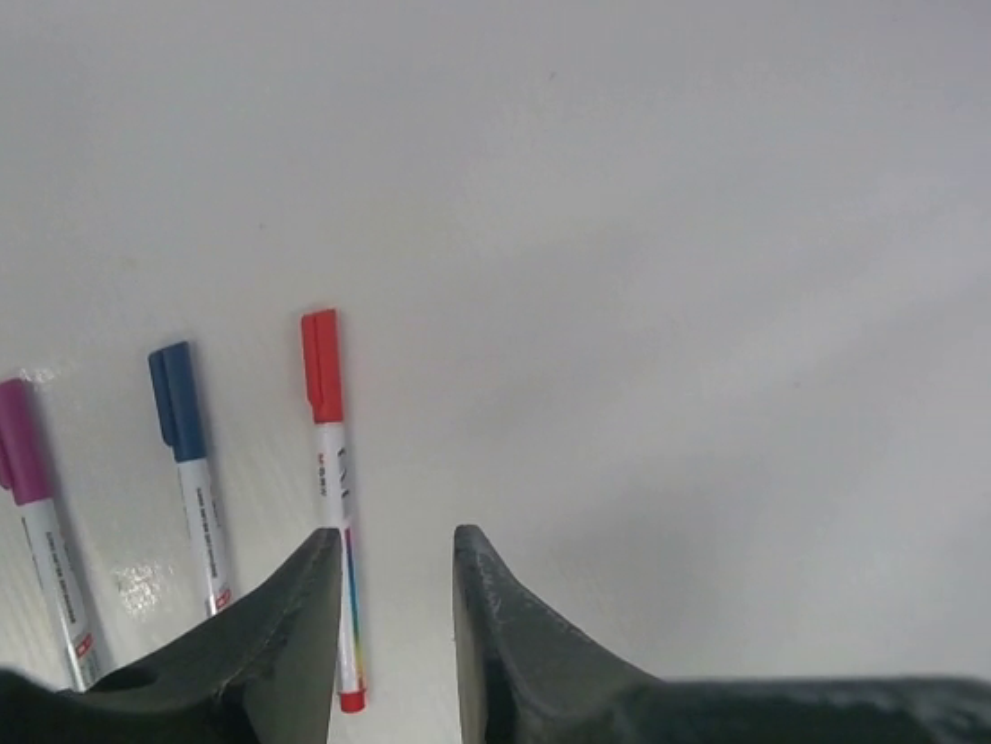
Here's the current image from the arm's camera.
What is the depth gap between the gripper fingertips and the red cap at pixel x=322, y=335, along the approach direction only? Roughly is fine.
Around 0.11 m to go.
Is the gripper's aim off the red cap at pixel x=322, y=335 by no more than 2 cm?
No
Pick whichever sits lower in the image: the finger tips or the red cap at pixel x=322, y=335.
The finger tips are lower in the image.
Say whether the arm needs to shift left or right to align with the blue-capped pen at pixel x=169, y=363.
Easy: left.
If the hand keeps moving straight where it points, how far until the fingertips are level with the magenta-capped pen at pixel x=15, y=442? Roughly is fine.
0.06 m ahead.
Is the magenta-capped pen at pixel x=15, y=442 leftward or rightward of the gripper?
Confirmed: left.
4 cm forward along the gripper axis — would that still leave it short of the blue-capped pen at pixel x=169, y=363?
Yes
